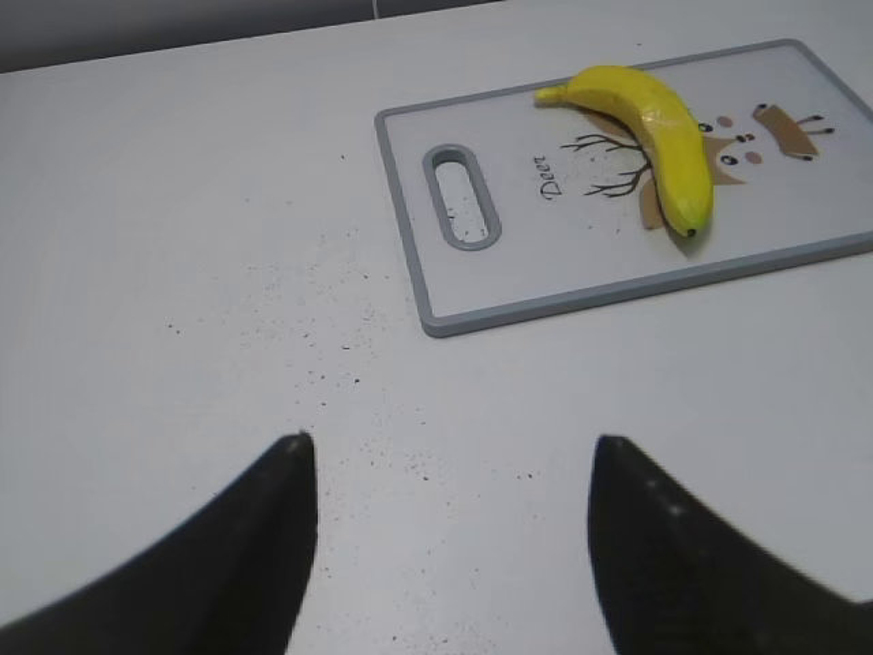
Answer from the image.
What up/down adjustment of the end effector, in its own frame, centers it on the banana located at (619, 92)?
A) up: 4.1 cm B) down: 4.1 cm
A
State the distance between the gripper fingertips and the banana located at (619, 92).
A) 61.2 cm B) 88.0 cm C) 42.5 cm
C
